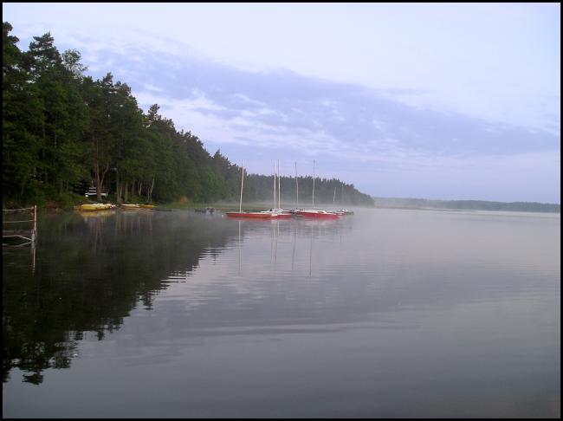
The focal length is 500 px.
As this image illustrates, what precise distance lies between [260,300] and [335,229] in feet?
133

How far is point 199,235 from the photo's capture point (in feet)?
127

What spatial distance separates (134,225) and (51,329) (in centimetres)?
3461

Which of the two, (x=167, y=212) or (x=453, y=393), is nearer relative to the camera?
(x=453, y=393)

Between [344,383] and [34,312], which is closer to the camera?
[344,383]

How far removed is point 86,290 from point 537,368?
39.9ft

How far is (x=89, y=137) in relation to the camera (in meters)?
76.2

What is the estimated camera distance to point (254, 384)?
8328 millimetres

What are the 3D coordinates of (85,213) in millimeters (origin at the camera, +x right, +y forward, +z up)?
(-23277, 59875, -360)

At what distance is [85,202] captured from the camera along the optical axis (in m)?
70.2

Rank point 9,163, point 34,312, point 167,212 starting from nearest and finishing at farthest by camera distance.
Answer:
point 34,312 → point 9,163 → point 167,212

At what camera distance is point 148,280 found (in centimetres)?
1773

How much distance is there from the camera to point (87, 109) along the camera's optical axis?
65.9 m

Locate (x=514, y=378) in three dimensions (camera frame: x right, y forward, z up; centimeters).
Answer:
(412, 890, -297)

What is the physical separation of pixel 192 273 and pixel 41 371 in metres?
11.3

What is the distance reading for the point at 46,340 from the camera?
1009cm

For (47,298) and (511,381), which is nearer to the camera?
(511,381)

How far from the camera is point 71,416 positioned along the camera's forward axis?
22.9 ft

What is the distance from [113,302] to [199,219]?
4938 cm

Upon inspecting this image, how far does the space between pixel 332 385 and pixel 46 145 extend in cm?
5763

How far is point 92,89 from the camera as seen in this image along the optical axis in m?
74.0

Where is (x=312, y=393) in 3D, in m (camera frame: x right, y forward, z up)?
(0.49, 8.00, -2.90)

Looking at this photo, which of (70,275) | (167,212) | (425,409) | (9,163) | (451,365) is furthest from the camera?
(167,212)
